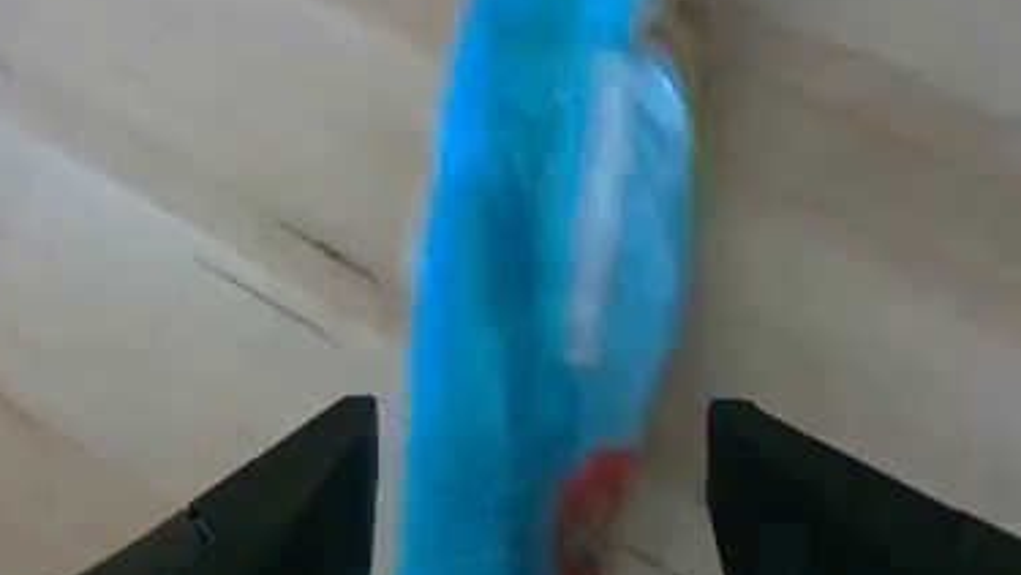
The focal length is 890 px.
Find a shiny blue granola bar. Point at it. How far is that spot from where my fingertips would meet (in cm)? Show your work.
Where the fingertips would meet: at (543, 435), depth ≈ 11.0 cm
Shiny blue granola bar: at (551, 301), depth ≈ 11.8 cm
Forward = object depth − fingertip depth = 11.8 − 11.0 = 0.8 cm
Right of the fingertips ≈ 0.2 cm
Down from the fingertips ≈ -1.6 cm
Distance = √(forward² + right² + down²) = √(0.8² + 0.2² + (-1.6)²) = 1.8 cm
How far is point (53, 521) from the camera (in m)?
0.161
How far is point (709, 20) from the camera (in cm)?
14.0
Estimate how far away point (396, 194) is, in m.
0.149
